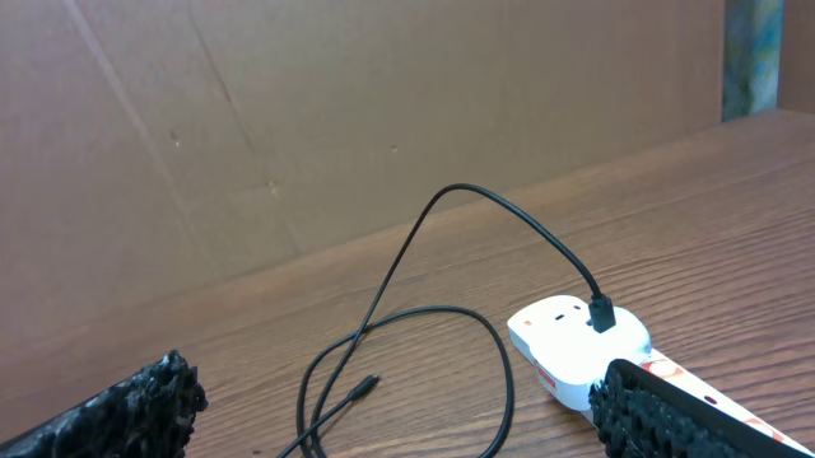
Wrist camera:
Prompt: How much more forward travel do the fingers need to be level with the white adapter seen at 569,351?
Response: Approximately 134mm.

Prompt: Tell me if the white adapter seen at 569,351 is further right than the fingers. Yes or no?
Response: Yes.

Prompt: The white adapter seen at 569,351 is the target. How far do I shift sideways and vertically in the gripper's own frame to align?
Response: 105mm to the right and 109mm down.

